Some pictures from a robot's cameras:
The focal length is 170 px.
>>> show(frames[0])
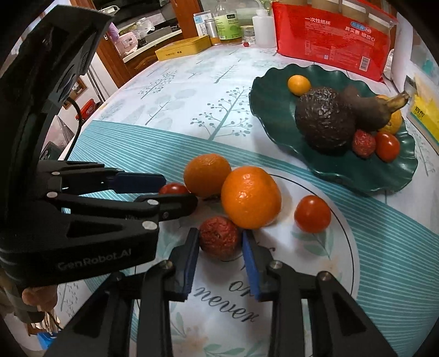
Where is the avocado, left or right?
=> right
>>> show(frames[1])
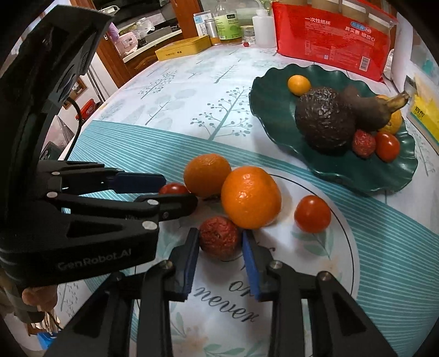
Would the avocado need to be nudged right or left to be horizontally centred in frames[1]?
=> left
